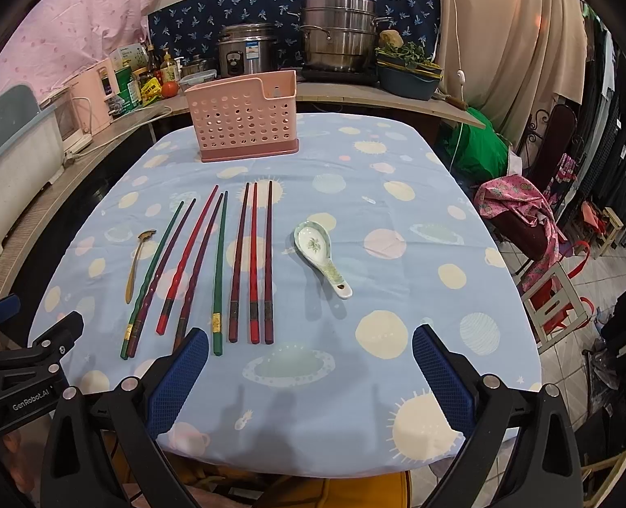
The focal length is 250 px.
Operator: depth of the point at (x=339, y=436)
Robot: 15.2 centimeters
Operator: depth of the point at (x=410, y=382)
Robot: 17.7 centimeters
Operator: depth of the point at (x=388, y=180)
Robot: 36.0 centimeters
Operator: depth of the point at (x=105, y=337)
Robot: 19.3 centimeters
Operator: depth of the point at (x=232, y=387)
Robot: 17.6 centimeters
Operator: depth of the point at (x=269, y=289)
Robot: 23.4 centimeters
